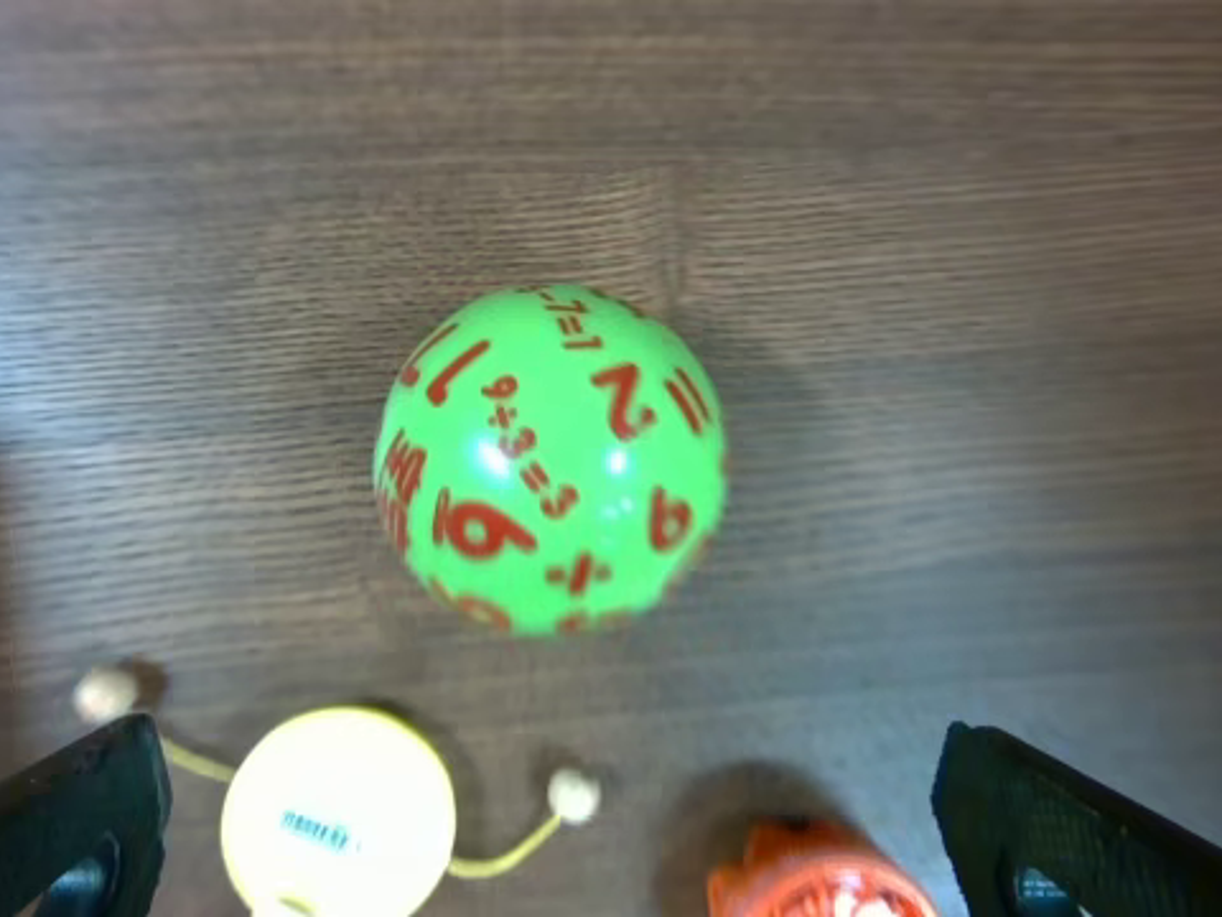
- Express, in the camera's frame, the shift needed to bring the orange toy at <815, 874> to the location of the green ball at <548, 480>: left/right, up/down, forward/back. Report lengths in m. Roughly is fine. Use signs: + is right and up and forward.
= -0.06, +0.09, -0.05
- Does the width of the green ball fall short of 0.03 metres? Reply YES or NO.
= NO
